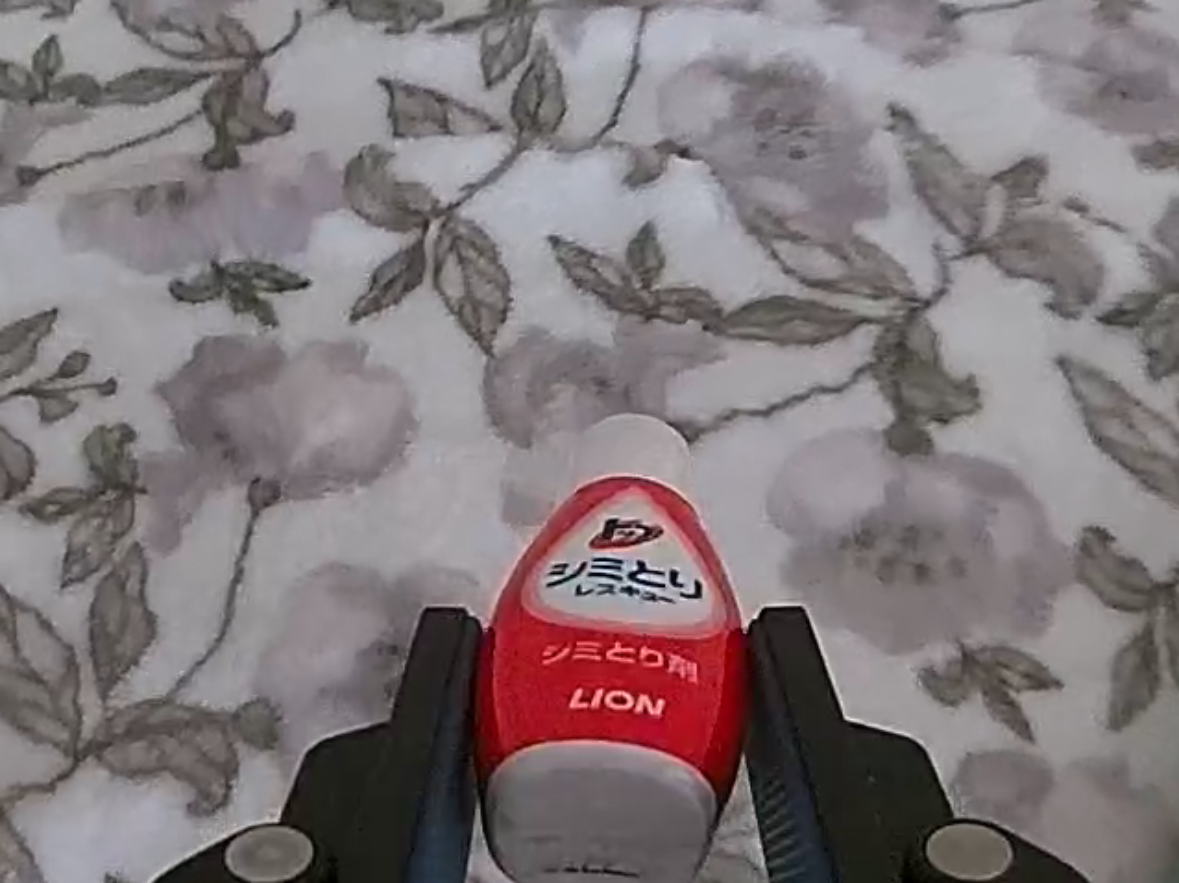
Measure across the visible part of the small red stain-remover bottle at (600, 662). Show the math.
Actual span ≈ 2.7 cm
Edges: (479, 662), (747, 662)
Span in pixels = 747 - 479 = 268 px
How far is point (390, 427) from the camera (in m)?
0.279
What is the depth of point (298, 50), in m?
0.337
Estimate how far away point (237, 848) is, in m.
0.078
